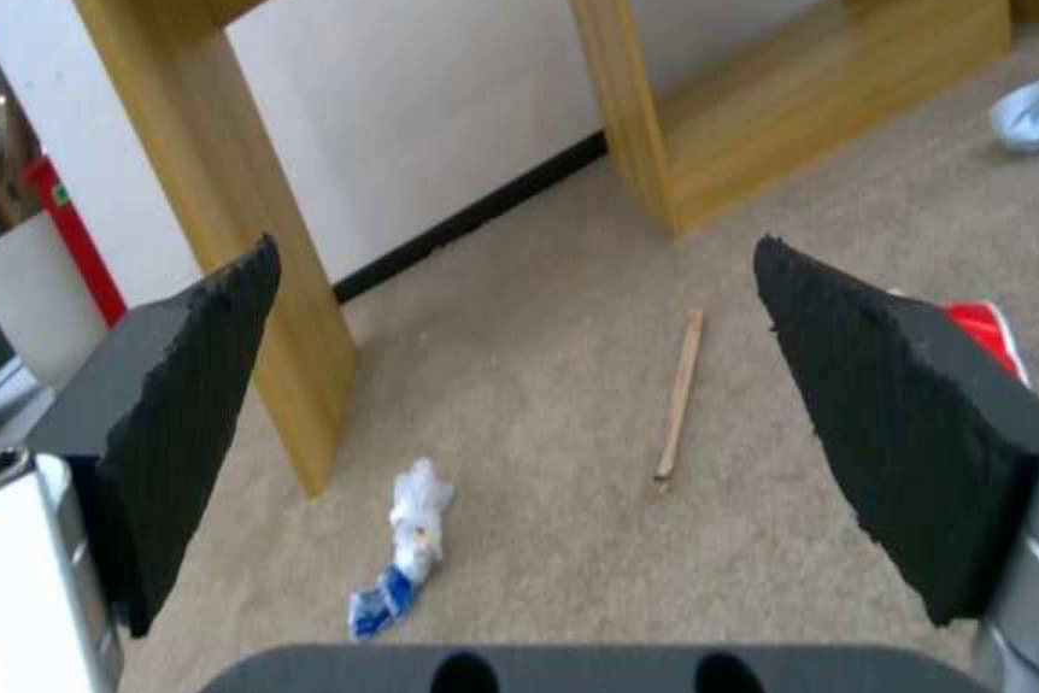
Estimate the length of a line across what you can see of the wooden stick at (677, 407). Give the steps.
Physical size ≈ 23.7 cm
Opposite edges: (660, 489), (698, 309)
Apparent size = sqrt((698 - 660)^2 + (489 - 309)^2) = 184 px
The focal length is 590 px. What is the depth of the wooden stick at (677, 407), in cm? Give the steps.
Distance from the camera = focal length * physical size / apparent size = 590 * 23.7 / 184 = 76.0 cm
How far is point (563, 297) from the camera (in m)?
1.044
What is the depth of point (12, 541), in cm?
6.2
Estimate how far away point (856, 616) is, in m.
0.456
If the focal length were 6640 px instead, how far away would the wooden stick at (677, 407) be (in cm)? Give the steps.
Distance from the camera = focal length * physical size / apparent size = 6640 * 23.7 / 184 = 855.3 cm
